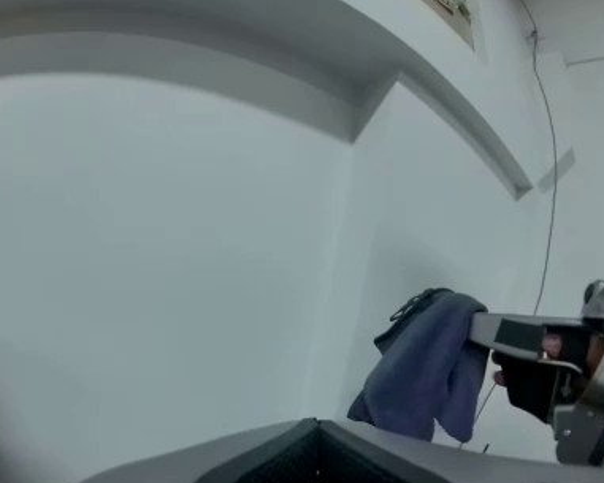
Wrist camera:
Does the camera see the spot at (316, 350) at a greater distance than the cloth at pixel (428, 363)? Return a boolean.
True
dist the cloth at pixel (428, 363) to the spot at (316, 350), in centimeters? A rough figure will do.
~39 cm
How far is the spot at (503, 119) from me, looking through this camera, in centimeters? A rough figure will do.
~54 cm
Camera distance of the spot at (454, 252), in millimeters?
~538 mm
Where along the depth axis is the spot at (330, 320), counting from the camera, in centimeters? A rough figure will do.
~49 cm
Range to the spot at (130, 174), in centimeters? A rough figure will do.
~36 cm
